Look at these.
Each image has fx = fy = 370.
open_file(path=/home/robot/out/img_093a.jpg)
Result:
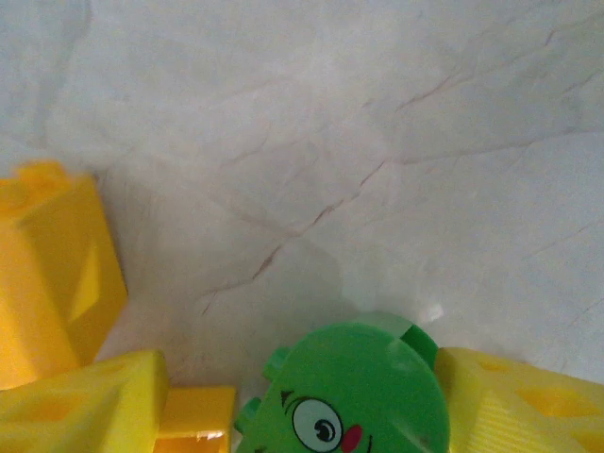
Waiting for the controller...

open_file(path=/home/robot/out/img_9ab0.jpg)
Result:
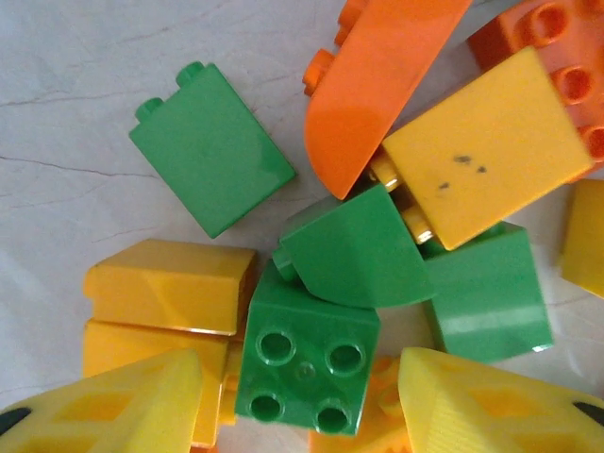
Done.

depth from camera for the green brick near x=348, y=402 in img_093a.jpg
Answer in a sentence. That's 0.081 m.
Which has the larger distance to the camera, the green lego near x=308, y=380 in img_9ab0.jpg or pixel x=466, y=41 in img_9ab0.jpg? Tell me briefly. Pixel x=466, y=41 in img_9ab0.jpg, by depth.
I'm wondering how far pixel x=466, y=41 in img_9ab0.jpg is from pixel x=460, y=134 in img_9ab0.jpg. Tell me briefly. About 0.044 m apart.
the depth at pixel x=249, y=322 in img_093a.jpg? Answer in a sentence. Its depth is about 0.111 m.
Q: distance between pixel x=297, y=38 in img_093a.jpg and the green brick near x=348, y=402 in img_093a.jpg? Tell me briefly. 0.094 m
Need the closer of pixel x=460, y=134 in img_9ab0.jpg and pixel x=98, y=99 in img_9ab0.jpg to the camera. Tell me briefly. Pixel x=460, y=134 in img_9ab0.jpg, by the look of it.
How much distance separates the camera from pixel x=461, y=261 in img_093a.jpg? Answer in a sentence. The depth is 0.114 m.
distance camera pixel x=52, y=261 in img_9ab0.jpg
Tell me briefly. Around 0.127 m.
